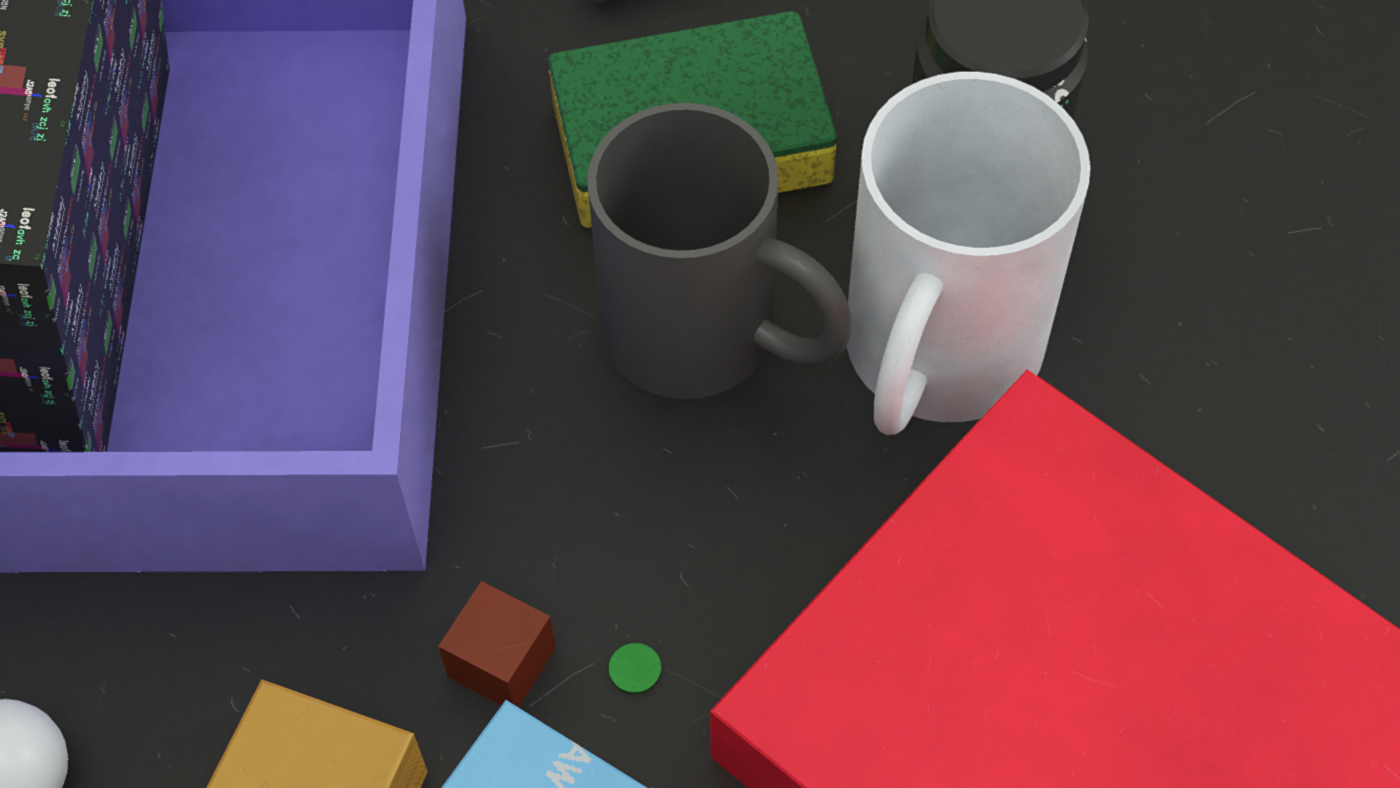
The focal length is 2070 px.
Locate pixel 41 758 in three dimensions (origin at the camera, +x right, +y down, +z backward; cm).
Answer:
(-21.8, 12.0, -68.3)

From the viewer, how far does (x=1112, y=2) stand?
884mm

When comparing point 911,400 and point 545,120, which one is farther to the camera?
point 545,120

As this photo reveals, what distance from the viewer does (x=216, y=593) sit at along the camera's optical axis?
2.457 feet

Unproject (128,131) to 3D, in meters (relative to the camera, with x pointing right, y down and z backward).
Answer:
(-0.214, -0.098, -0.772)

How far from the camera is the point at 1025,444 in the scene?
72.5 centimetres

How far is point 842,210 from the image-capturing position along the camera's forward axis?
83.1 centimetres

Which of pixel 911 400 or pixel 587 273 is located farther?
pixel 587 273

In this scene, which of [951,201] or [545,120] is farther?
[545,120]

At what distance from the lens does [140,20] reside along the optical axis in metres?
0.781

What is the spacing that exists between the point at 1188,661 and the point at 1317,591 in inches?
2.08

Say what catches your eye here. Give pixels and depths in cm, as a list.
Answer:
- block [497, 646]: 70.7 cm
- mug [965, 193]: 77.9 cm

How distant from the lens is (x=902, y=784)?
2.177 feet

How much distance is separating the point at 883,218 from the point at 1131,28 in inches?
9.38

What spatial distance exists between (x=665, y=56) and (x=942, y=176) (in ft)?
0.436

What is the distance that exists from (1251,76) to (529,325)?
12.61 inches

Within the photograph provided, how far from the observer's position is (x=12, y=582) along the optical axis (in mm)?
752

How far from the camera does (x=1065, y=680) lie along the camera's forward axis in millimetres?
681
